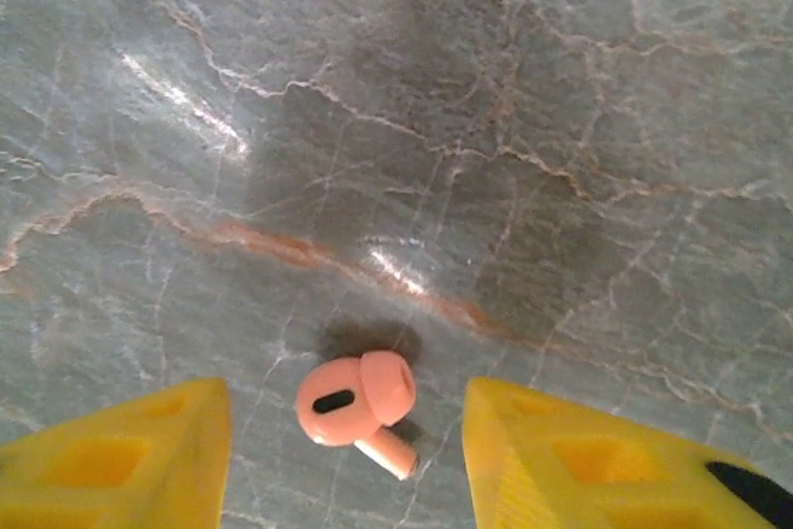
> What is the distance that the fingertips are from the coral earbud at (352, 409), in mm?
12 mm
